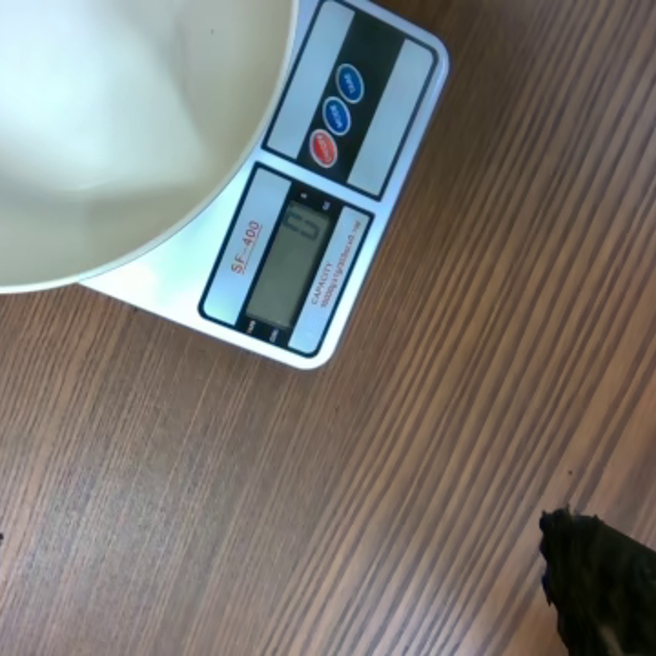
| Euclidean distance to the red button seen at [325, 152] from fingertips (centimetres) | 19 |
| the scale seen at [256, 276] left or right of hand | left |
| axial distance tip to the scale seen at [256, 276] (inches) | 6 |
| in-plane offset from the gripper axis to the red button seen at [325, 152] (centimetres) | right: 2, up: 3 |
